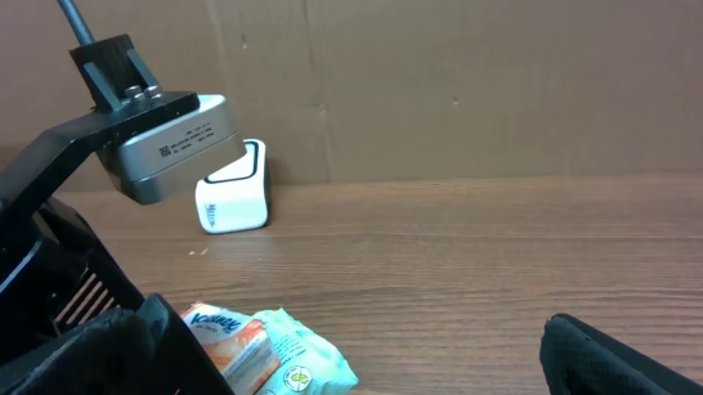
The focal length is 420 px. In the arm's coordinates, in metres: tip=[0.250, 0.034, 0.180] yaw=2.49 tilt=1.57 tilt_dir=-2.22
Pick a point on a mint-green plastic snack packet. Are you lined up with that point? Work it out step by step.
Mint-green plastic snack packet: at (312, 380)
Spot straight below the gripper: below the image
Error right in the image: about -0.025 m
Error up in the image: about 0.063 m
Image right, in the arm's axes = (cos(yaw), sin(yaw)) = (cos(2.49), sin(2.49)) = (-0.795, 0.606)
Image up, in the arm's axes = (-sin(yaw), cos(yaw)) = (-0.606, -0.795)
Move = error right * image right + error up * image up = -0.025 * (-0.795, 0.606) + 0.063 * (-0.606, -0.795) = (-0.018, -0.065) m
Goal = tip + move = (0.250, 0.034) + (-0.018, -0.065) = (0.232, -0.031) m
Distance to move = sqrt((-0.018)^2 + (-0.065)^2) = 0.067 m
Lined up (within 0.02 m)? 0.067 >= 0.02, so no
